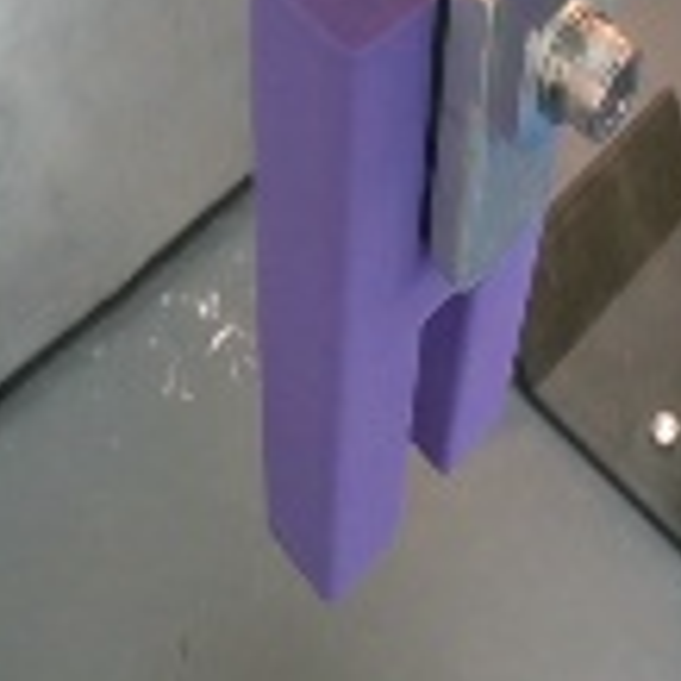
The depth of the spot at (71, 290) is 40.3 centimetres.
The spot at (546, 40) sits 12.1 centimetres from the camera.
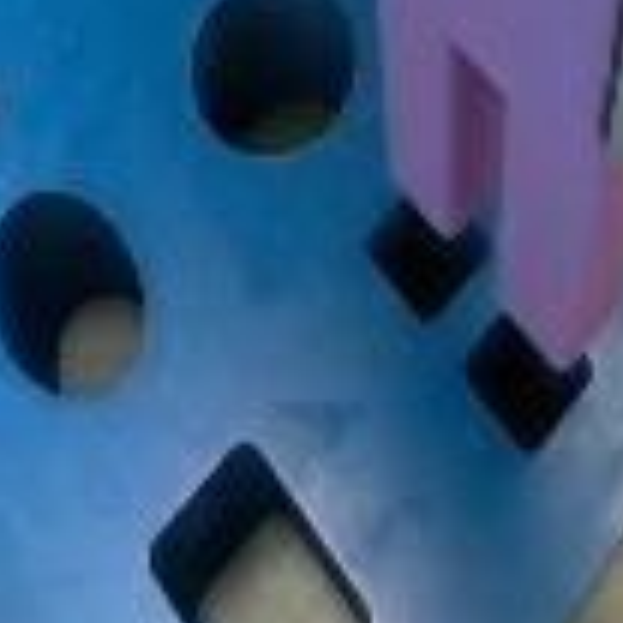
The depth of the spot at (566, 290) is 16.9 centimetres.
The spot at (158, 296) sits 22.7 centimetres from the camera.
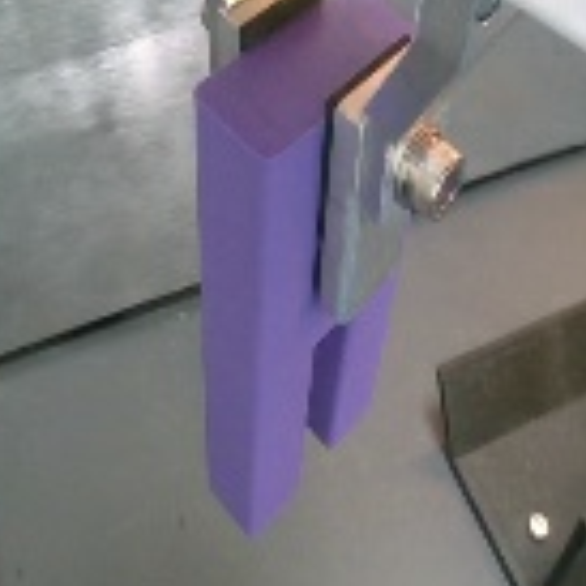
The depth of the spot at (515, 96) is 50.1 centimetres.
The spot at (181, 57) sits 42.7 centimetres from the camera.
